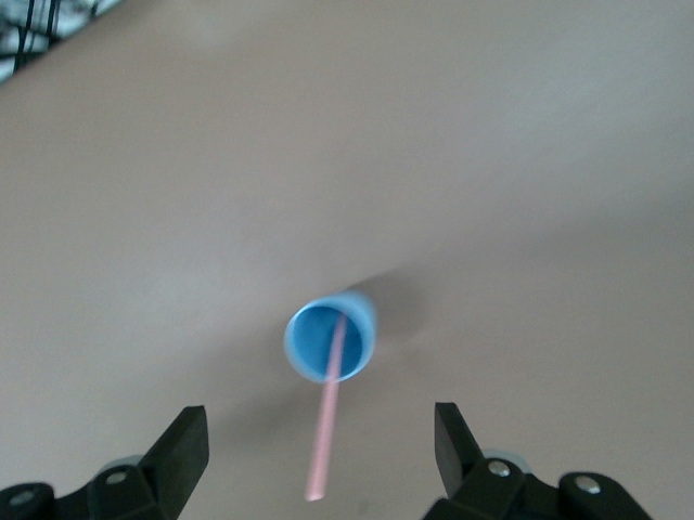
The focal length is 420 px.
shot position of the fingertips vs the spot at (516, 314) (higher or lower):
lower
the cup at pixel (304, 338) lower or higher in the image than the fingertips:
higher
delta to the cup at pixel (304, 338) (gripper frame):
3.4 centimeters to the left, 5.3 centimeters down and 27.5 centimeters forward
